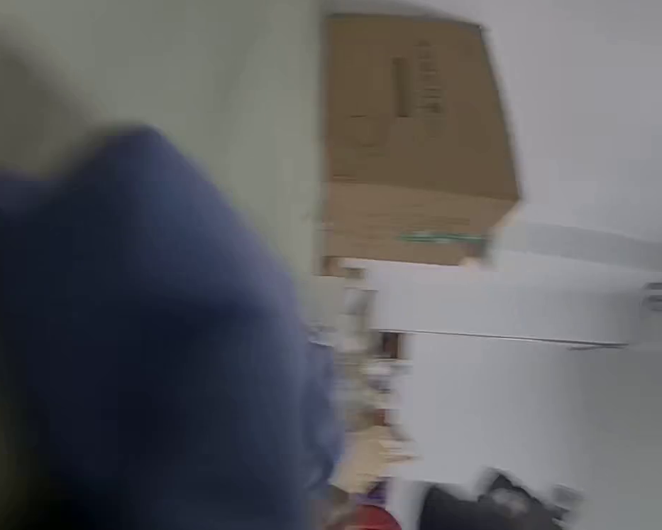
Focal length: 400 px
The point at (505, 339) further away than the point at (524, 256)? Yes or no? Yes.
What distance separates the point at (587, 62) from the camera? Use a full sentence. In camera coordinates, the point at (587, 62) has a depth of 3.6 feet.
Camera-wise, the point at (560, 217) or the point at (458, 317), which is closer? Use a full sentence. Of the point at (560, 217) and the point at (458, 317), the camera is closer to the point at (560, 217).
the depth at the point at (574, 219)? Use a full sentence. The depth of the point at (574, 219) is 7.7 feet.
Give the depth of the point at (402, 302) relative to the camera. Use a full sentence. In this image, the depth of the point at (402, 302) is roughly 11.0 feet.
